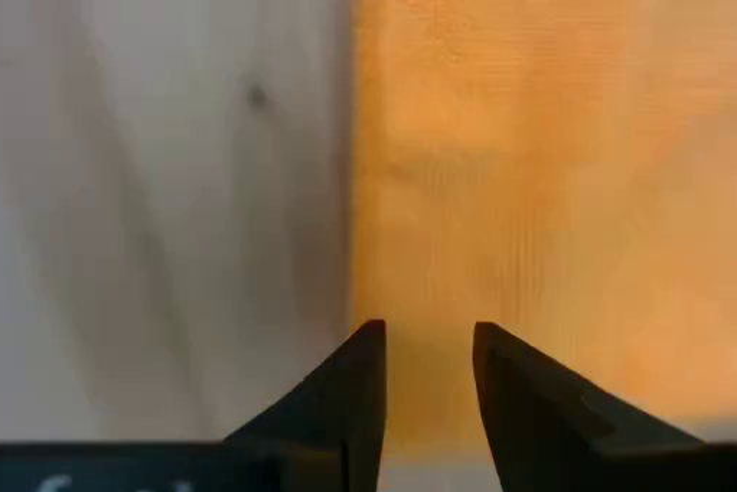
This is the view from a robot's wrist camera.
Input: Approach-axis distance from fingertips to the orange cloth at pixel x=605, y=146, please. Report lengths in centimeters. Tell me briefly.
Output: Close to 2.2 cm.
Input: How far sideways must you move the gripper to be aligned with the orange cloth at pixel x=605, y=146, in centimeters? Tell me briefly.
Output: Maybe 4.1 cm to the right.
